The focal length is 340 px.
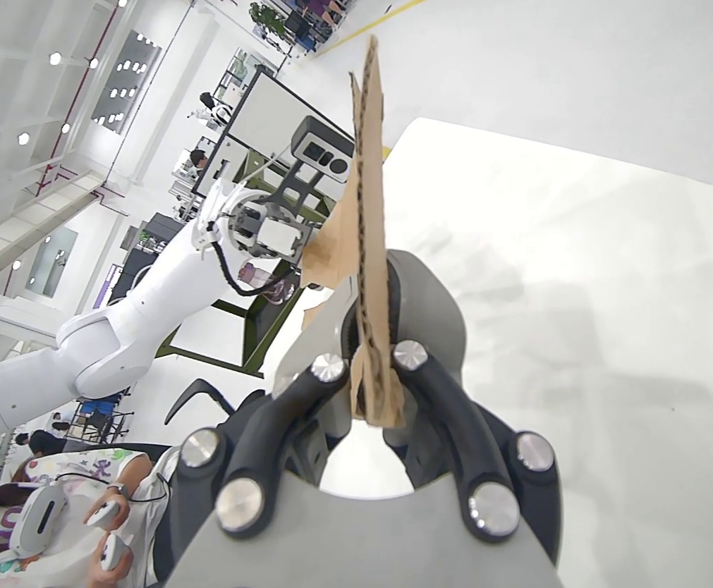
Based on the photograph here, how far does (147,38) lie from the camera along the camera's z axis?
187.81 inches

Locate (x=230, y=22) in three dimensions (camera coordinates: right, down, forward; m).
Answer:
(-1.755, -3.738, 4.323)

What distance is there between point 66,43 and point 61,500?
6.497 meters

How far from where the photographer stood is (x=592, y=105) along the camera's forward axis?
91.0 cm

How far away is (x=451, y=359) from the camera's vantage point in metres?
0.096

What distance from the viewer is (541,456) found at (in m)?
0.068

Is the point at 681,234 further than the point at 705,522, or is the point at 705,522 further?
the point at 681,234

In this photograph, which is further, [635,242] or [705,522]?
[635,242]

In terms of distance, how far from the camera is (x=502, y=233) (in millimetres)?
334

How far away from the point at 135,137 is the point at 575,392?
6.658 metres

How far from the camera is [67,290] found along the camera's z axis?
557.1cm

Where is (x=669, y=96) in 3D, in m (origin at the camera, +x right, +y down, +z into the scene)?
(0.834, -0.527, 0.742)

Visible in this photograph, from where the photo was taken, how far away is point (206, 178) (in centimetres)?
144.4

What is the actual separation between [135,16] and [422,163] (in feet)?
21.762

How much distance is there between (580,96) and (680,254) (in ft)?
3.591

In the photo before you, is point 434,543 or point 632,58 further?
point 632,58

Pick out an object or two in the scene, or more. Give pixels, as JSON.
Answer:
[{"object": "cardboard", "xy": [368, 197]}]

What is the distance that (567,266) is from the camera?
0.264 metres
